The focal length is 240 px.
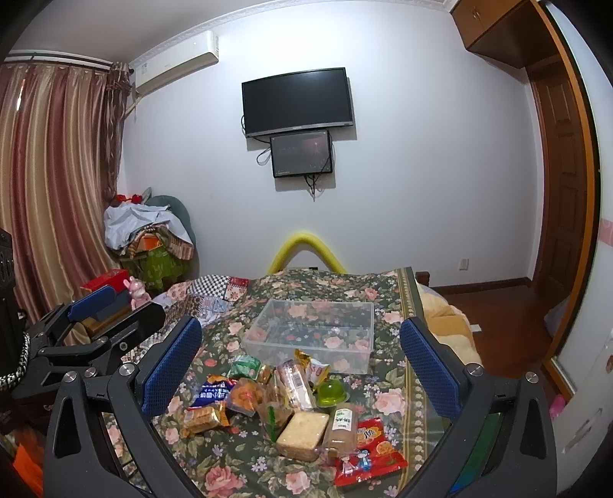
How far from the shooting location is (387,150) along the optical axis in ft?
4.516

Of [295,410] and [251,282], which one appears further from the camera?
[251,282]

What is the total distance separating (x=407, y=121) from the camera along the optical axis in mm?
1283

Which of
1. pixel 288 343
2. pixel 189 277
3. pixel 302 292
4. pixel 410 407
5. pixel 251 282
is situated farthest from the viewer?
pixel 189 277

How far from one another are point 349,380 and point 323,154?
4.331ft

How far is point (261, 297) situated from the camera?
76.1 cm

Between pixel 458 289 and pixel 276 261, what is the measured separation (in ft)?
4.826

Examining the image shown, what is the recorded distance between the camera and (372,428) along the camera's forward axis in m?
0.269

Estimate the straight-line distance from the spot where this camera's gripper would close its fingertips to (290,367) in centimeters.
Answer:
30.9

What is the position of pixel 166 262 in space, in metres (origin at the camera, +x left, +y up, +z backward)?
(0.963, -0.058, -1.532)

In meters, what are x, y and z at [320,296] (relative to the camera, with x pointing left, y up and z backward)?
(-0.065, -0.132, -0.733)

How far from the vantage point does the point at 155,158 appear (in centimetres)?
163.9

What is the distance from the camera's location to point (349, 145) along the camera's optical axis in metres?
1.411

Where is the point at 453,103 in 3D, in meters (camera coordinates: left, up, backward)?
(-1.092, 1.071, -1.157)

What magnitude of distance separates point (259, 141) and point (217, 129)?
0.364 meters

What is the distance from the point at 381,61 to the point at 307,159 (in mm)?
932

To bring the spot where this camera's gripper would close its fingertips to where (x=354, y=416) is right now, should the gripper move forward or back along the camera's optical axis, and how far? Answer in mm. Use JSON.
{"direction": "forward", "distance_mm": 150}

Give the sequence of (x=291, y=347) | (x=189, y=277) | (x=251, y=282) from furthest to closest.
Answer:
(x=189, y=277) > (x=251, y=282) > (x=291, y=347)

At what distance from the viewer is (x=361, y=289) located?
736 millimetres

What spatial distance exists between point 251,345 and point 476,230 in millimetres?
1782

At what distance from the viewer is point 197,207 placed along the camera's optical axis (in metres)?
1.714

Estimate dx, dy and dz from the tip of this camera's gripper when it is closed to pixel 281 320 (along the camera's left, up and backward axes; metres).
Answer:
(0.047, -0.134, -0.460)

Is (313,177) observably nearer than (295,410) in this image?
No

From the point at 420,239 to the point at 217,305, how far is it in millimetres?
1378

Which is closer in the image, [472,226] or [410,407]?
[410,407]

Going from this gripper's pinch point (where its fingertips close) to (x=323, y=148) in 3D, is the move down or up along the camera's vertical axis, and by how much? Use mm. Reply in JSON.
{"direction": "up", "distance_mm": 698}

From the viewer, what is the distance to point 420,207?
145.6 cm
